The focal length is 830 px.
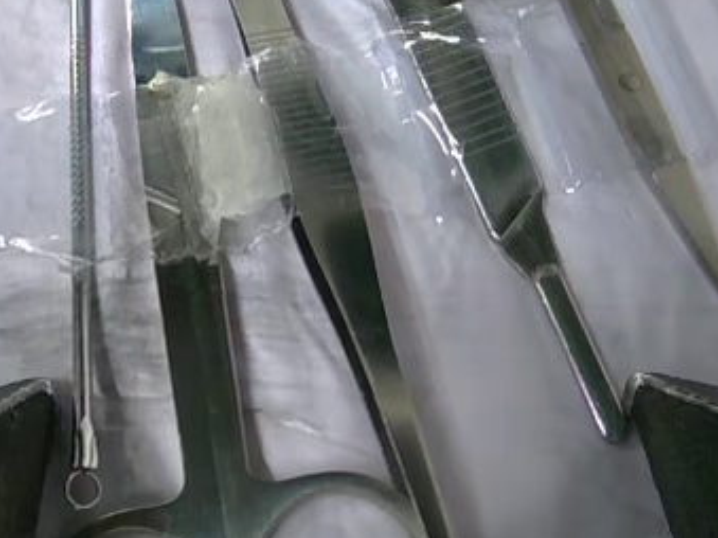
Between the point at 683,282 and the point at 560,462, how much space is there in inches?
1.26

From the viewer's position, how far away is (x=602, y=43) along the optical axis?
140 mm

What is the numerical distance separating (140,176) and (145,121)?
10 mm

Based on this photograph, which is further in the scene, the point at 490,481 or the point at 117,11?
the point at 117,11

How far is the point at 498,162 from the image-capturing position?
12.4 cm

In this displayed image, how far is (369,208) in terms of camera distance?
0.389 ft

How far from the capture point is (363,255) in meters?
0.114

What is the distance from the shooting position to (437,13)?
5.53 inches

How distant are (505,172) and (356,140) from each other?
0.071 ft

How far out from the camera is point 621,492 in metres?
0.100

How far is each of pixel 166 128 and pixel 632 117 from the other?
69 mm

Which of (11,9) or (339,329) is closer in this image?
(339,329)

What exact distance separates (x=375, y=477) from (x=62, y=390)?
0.134 ft

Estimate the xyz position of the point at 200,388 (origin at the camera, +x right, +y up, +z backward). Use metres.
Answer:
(-0.020, -0.015, -0.103)

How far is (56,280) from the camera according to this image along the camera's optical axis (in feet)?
0.357

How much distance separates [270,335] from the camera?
0.108 meters

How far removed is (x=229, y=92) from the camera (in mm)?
128

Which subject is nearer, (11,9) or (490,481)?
(490,481)

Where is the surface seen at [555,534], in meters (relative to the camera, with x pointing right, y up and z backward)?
(0.023, -0.031, -0.096)

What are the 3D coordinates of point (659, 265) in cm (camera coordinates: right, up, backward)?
(4.0, 0.0, -11.7)

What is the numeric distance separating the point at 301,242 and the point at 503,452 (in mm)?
39
